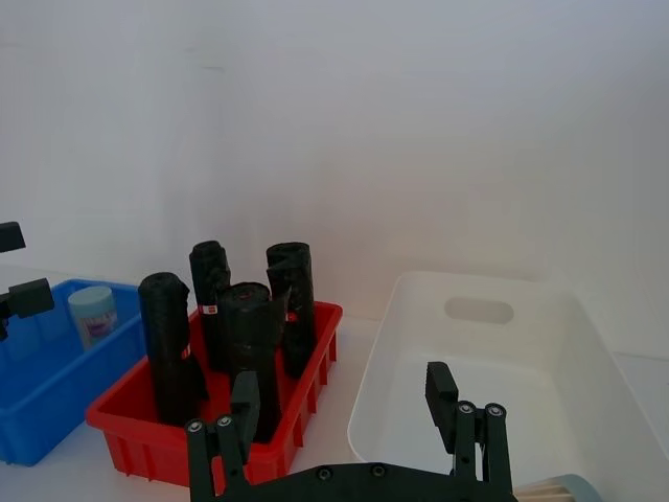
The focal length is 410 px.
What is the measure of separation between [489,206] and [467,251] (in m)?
0.07

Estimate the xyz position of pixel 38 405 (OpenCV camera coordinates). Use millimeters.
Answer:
(-267, 139, 369)

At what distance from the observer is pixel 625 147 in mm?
446

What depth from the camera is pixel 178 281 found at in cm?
37.4

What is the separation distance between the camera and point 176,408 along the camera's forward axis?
0.40 m

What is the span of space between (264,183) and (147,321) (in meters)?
0.28

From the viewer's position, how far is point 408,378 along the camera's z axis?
1.574ft

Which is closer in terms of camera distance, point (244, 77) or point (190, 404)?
point (190, 404)

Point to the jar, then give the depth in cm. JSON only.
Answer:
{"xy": [93, 315], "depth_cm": 50.5}

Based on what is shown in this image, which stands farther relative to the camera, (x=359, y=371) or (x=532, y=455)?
(x=359, y=371)

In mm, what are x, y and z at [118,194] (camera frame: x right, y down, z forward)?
(-347, -93, 662)

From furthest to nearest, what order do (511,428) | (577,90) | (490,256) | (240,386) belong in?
(490,256), (577,90), (511,428), (240,386)

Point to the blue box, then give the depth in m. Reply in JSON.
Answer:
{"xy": [39, 389], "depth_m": 0.372}

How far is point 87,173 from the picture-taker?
66.3cm

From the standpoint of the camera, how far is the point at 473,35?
1.468 feet

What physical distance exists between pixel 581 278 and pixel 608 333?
0.284ft

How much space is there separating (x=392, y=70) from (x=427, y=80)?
0.138 ft

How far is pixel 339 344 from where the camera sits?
55.9cm

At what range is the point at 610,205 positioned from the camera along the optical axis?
1.544 ft
